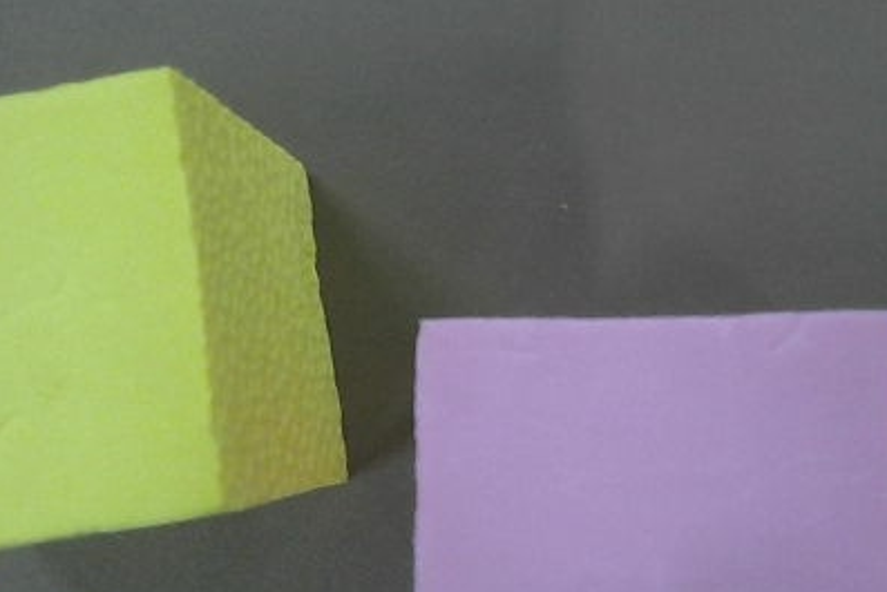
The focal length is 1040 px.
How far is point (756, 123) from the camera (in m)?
0.200
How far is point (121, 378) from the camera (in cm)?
13.6
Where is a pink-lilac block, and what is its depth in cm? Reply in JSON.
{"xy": [664, 550], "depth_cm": 13.1}
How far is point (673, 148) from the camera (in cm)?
19.9
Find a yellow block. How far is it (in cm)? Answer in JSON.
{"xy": [50, 320], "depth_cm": 13.7}
